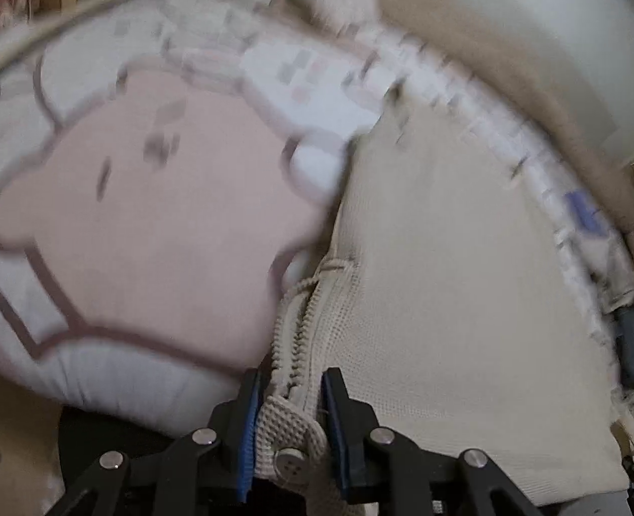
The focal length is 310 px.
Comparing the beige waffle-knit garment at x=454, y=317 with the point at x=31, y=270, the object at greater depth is the beige waffle-knit garment at x=454, y=317.
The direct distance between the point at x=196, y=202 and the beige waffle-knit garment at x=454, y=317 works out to 23.7 centimetres.
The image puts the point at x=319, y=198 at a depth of 29.0 centimetres.
